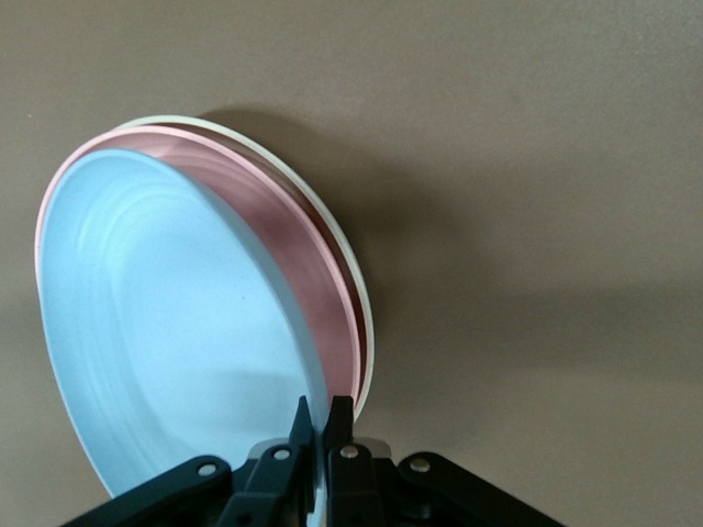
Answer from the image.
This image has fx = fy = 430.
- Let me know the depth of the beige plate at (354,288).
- 18.2 centimeters.
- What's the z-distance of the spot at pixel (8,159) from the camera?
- 27.9 centimeters.
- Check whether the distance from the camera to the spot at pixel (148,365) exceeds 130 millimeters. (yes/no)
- Yes.
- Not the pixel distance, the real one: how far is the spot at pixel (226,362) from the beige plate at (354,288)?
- 7.1 centimeters.
